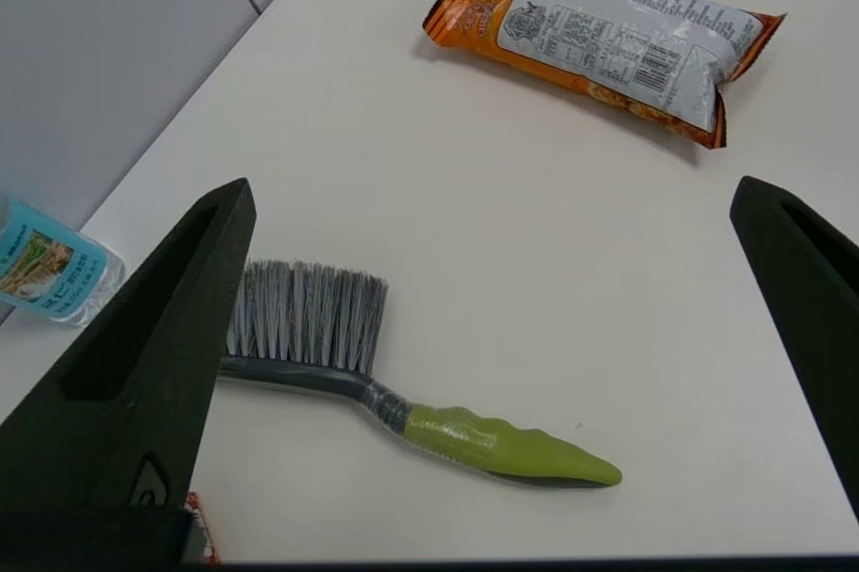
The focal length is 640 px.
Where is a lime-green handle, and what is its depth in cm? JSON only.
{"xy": [477, 440], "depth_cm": 33.7}
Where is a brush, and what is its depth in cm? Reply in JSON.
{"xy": [302, 339], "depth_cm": 36.3}
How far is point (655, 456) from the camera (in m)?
0.340
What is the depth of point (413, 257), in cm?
41.7
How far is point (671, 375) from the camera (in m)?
0.353
